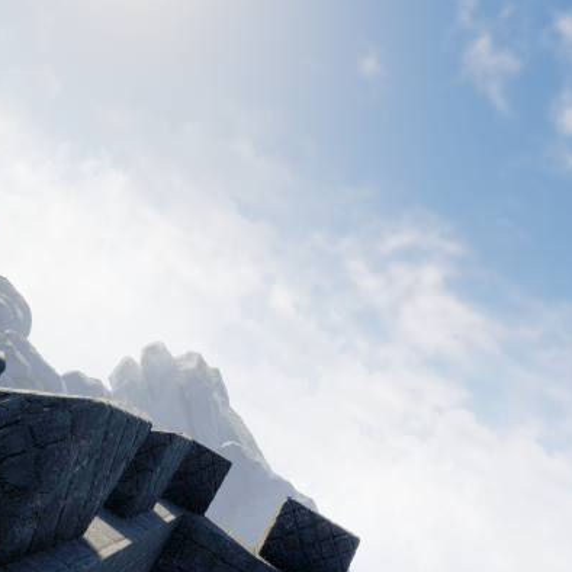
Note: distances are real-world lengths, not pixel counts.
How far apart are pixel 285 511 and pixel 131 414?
5081mm

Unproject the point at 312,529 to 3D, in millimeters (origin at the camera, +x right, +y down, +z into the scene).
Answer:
(429, 3946, 7364)

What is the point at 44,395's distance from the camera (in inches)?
108

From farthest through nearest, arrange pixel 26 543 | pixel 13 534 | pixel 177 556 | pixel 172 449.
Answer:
pixel 177 556, pixel 172 449, pixel 26 543, pixel 13 534

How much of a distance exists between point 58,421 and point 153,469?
2.59 m

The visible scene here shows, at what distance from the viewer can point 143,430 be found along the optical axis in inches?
146

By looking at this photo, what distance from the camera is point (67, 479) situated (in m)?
2.73

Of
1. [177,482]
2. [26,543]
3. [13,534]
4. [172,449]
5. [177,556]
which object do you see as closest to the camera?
[13,534]

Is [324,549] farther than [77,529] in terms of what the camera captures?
Yes

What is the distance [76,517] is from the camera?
10.6 ft

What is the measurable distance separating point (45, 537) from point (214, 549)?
476cm

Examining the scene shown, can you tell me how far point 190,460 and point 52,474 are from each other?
523cm

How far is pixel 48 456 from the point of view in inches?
102

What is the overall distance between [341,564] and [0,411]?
20.9 ft

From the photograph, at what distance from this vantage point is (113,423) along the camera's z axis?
300 cm

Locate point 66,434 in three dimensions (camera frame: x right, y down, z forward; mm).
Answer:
(-1262, 867, 2645)

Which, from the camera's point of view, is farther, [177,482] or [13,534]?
[177,482]

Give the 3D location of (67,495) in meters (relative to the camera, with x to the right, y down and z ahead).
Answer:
(-1.36, 1.32, 2.86)

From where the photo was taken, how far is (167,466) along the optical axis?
547 cm

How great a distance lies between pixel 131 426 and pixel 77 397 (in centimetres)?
73

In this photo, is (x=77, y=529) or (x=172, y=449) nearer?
(x=77, y=529)

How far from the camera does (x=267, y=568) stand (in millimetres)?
6884

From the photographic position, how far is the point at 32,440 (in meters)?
2.62
